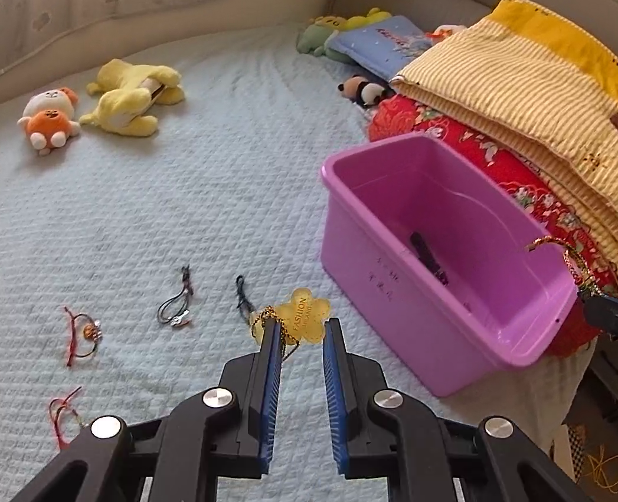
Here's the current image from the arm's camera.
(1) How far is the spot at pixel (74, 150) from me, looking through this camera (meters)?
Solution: 0.657 meters
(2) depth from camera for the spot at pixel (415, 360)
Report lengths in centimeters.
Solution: 46.9 centimeters
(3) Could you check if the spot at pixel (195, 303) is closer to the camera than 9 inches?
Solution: No
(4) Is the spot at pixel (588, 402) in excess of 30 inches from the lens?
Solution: Yes
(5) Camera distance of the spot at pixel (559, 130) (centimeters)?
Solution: 43.6 centimeters
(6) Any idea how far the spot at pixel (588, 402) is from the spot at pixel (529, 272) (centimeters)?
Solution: 97.9 centimeters
